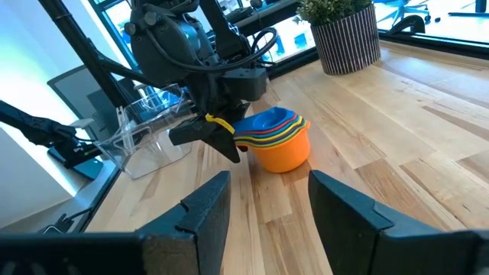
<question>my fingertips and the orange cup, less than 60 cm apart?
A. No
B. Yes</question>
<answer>B. Yes</answer>
